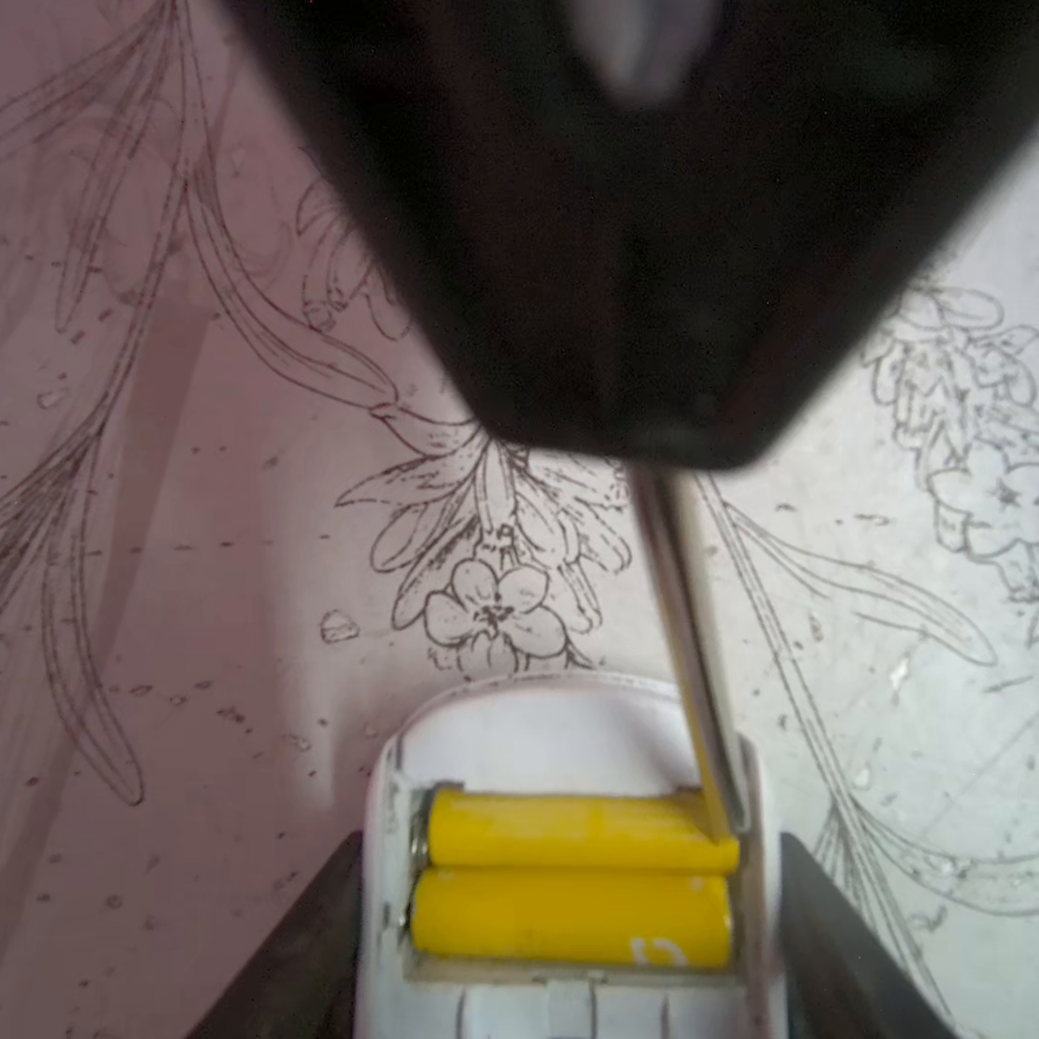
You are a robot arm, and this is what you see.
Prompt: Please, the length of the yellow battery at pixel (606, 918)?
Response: It comes to about 4.1 centimetres.

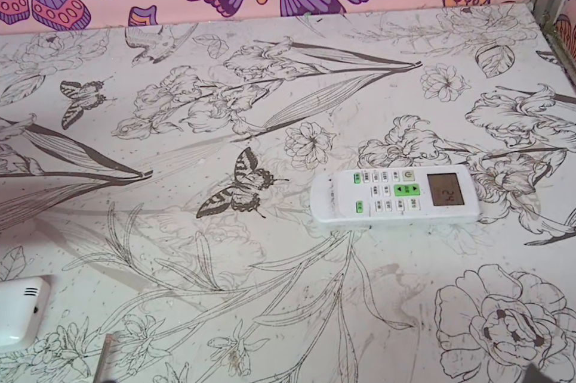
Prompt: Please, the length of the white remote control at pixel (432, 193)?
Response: It comes to about 14.7 centimetres.

